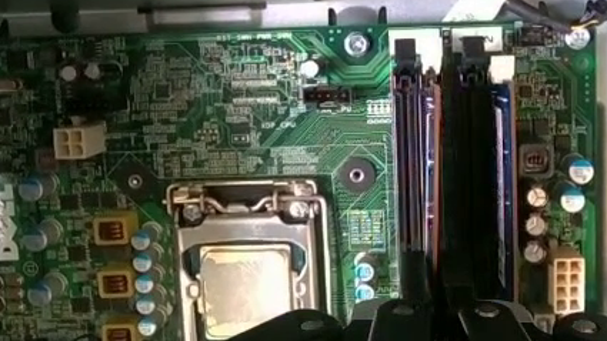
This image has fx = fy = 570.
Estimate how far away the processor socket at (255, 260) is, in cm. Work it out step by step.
Physical size ≈ 5.0 cm
Endpoints: (179, 270), (328, 252)
Size in the image = √((328 - 179)² + (270 - 252)²) = 150 px
Distance = focal length × physical size / size in the image = 570 × 5.0 / 150 = 19.0 cm
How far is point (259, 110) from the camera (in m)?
0.187
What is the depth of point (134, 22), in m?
0.190
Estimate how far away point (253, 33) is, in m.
0.186
